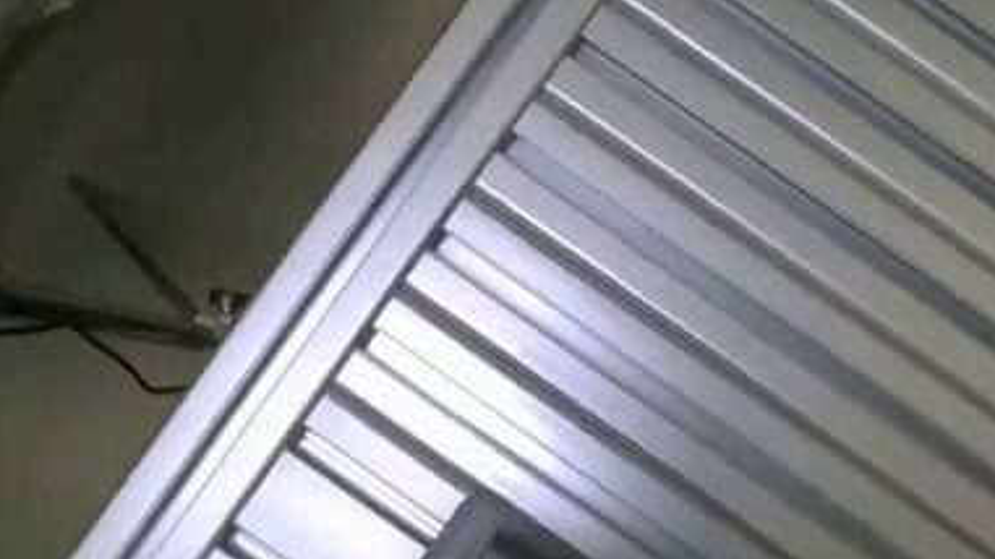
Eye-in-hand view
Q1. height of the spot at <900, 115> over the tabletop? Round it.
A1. Approx. 0 inches

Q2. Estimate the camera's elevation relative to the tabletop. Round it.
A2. Approx. 13 inches

